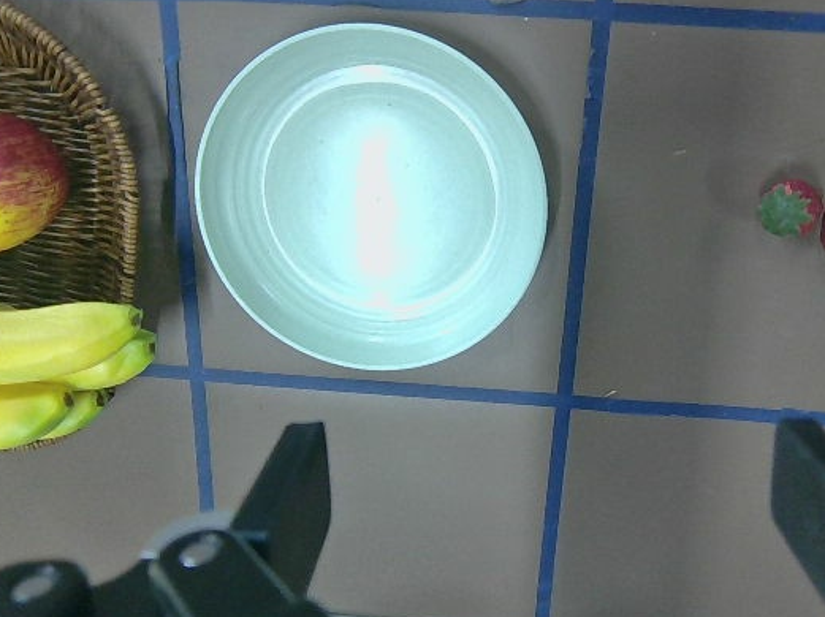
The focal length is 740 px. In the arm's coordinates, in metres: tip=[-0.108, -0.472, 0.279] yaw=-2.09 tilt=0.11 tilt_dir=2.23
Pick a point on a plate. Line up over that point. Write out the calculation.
Plate: pixel (372, 185)
Where the gripper would land: (545, 185)
Offset right in the image ≈ -0.098 m
Offset up in the image ≈ -0.003 m
Image right, in the arm's axes = (cos(yaw), sin(yaw)) = (cos(-2.09), sin(-2.09)) = (-0.496, -0.868)
Image up, in the arm's axes = (-sin(yaw), cos(yaw)) = (0.868, -0.496)
Move = offset right × image right + offset up × image up = -0.098 × (-0.496, -0.868) + (-0.003) × (0.868, -0.496) = (0.046, 0.087) m
New position = tip + move = (-0.108, -0.472) + (0.046, 0.087) = (-0.062, -0.385) m
Distance to move = √(0.046² + 0.087²) = 0.098 m
Lined up to begin with (within 0.02 m)? 0.098 ≥ 0.02, so no
